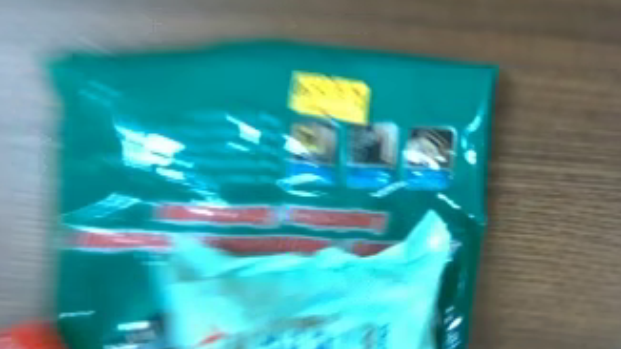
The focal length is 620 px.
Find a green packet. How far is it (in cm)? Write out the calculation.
Location: (269, 149)
Edges: (58, 274), (475, 277)
Size in the image = √((475 - 58)² + (277 - 274)²) = 417 px
Real size ≈ 12.7 cm
Distance from the camera = focal length · real size / size in the image = 620 · 12.7 / 417 = 18.9 cm
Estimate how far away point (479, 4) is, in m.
0.201
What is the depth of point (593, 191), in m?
0.199
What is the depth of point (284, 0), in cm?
20.1
